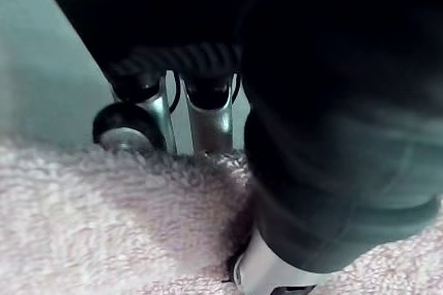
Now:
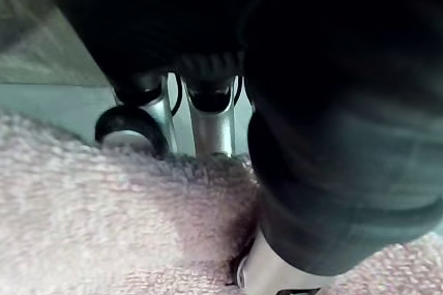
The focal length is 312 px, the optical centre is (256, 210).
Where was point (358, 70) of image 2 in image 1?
on the gripper
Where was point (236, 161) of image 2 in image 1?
on the gripper
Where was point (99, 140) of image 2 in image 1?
on the gripper
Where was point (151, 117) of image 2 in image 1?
on the gripper
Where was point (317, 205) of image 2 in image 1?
on the gripper
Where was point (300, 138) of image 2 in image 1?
on the gripper
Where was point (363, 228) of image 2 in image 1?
on the gripper
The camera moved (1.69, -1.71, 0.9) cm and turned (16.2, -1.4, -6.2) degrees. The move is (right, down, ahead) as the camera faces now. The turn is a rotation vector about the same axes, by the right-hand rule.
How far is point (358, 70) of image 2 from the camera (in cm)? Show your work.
In image 1: it moves with the camera, so can't triangulate
Depth ~ 5.2 cm
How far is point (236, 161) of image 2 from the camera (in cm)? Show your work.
In image 1: it moves with the camera, so can't triangulate
Depth ~ 10.8 cm
